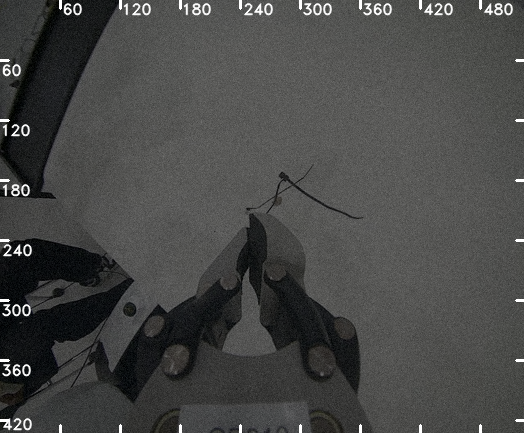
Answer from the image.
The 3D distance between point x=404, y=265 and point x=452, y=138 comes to 155 mm.
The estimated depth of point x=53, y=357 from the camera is 654 mm.
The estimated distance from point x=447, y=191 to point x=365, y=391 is 263 mm.
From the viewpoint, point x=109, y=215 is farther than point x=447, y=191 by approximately 120 mm.
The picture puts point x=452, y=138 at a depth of 203 mm.
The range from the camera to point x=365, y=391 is 234 mm.
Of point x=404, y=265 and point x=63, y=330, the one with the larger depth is point x=63, y=330.
